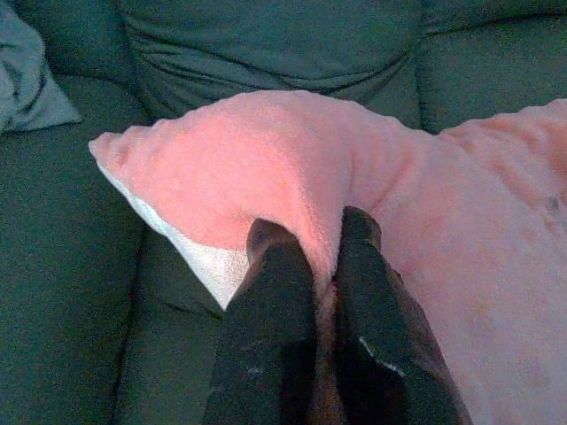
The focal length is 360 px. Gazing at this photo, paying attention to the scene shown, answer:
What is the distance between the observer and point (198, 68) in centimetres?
53.6

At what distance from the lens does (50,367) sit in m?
0.28

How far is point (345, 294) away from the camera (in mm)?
64

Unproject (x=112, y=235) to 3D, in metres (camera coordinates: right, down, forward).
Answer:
(-0.203, 0.023, 0.411)

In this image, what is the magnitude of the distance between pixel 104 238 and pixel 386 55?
52.7cm

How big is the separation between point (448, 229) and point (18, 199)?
0.40m

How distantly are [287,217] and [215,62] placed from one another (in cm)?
52.1

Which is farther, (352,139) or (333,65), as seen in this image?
(333,65)

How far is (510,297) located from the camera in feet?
0.36

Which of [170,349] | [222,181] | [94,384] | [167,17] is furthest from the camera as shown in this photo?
[167,17]

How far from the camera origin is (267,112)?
0.11 m

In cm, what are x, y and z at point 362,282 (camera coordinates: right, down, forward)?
(1.4, 1.2, 6.5)

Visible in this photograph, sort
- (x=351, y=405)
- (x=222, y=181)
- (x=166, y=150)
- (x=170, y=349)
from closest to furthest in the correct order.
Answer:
(x=351, y=405) → (x=222, y=181) → (x=166, y=150) → (x=170, y=349)

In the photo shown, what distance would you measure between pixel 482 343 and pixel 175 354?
0.34 m

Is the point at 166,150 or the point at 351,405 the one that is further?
the point at 166,150

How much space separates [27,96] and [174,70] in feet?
0.64

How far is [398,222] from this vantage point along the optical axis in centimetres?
11.7

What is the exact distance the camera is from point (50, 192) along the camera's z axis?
0.38 metres

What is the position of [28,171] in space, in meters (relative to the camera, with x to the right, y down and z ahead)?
(-0.283, -0.048, 0.386)

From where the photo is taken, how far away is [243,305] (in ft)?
0.21

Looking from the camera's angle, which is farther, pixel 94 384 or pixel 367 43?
pixel 367 43

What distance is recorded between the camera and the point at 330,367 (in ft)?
0.22

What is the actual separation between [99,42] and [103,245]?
35.4 cm
